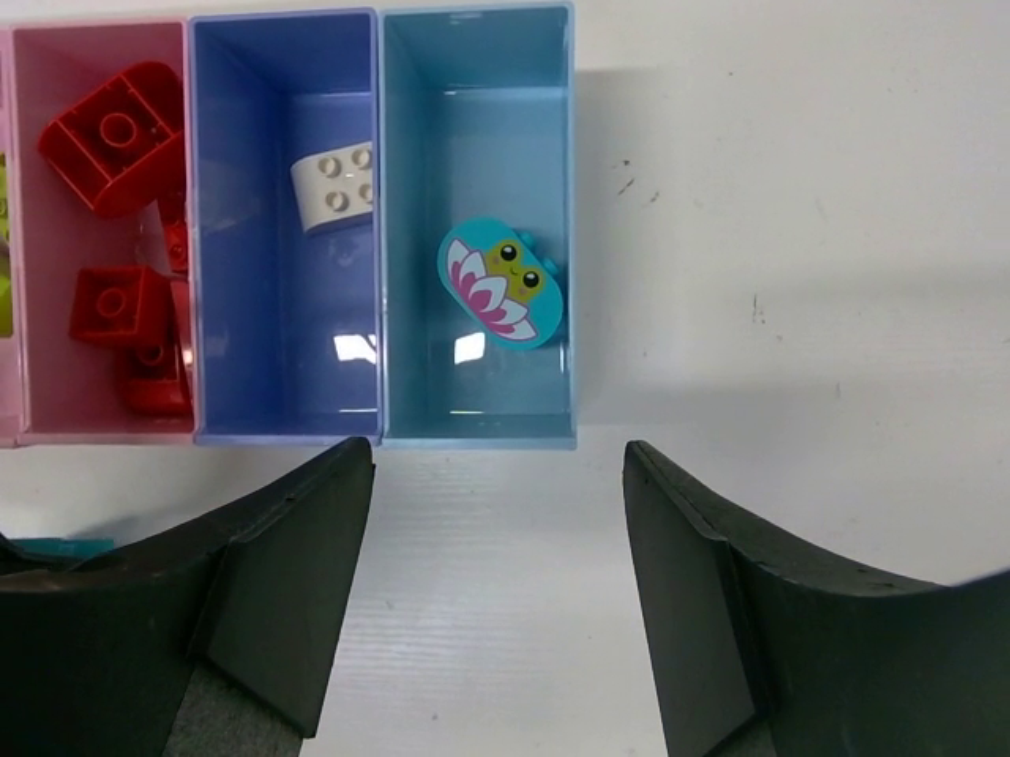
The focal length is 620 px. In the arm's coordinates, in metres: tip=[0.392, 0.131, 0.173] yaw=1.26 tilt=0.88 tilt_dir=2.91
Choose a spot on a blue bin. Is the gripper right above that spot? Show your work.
Blue bin: at (475, 93)
Where the gripper would land: (527, 422)
Gap right in the image ~ -0.029 m
Gap up in the image ~ 0.155 m
Image right, in the arm's axes = (cos(yaw), sin(yaw)) = (cos(1.26), sin(1.26)) = (0.306, 0.952)
Image up, in the arm's axes = (-sin(yaw), cos(yaw)) = (-0.952, 0.306)
Move = gap right * image right + gap up * image up = -0.029 * (0.306, 0.952) + 0.155 * (-0.952, 0.306) = (-0.156, 0.020) m
Goal = tip + move = (0.392, 0.131) + (-0.156, 0.020) = (0.236, 0.151) m
Distance to move = sqrt((-0.156)**2 + 0.020**2) = 0.157 m
Lined up (within 0.02 m)? 0.157 >= 0.02, so no
